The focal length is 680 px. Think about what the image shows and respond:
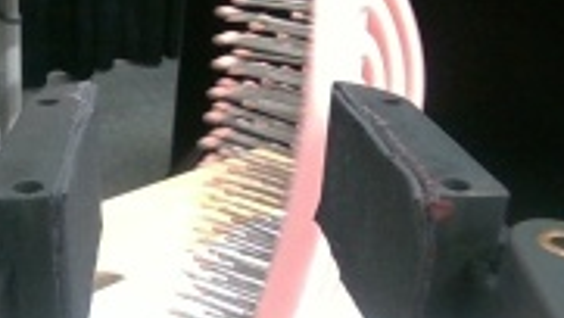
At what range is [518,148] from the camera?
47.01 inches

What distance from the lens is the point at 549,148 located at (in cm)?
116.0

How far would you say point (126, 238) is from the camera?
43.2 cm

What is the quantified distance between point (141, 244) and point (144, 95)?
1916mm

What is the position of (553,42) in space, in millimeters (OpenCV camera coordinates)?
(416, -181, 1138)

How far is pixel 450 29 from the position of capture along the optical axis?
1.265 m

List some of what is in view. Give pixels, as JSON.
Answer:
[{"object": "brush", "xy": [297, 213]}]

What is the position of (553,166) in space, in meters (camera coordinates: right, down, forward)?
(0.426, 0.014, 1.157)

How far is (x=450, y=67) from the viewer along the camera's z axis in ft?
4.167

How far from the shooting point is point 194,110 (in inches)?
59.40

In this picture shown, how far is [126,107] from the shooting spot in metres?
2.183

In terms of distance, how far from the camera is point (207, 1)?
1400 mm
